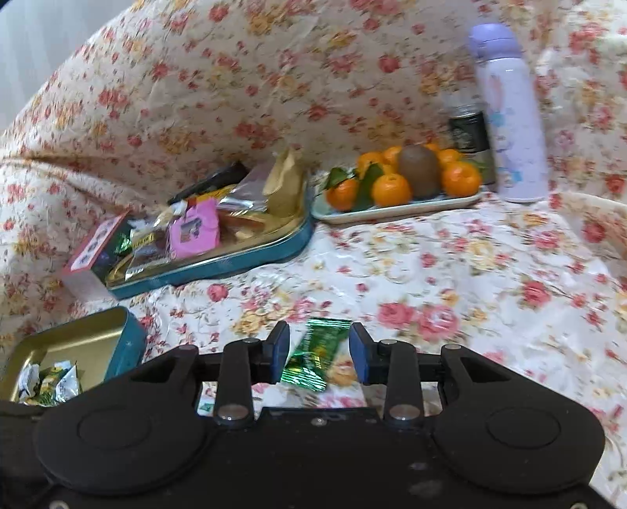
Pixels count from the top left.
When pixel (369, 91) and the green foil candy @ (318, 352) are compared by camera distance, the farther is pixel (369, 91).
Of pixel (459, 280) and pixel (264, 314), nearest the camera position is pixel (459, 280).
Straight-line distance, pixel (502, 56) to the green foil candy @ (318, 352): 31.5 cm.
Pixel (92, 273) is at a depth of 31.8 cm.
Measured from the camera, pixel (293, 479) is 3.9 cm away.
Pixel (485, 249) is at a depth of 21.6 cm.
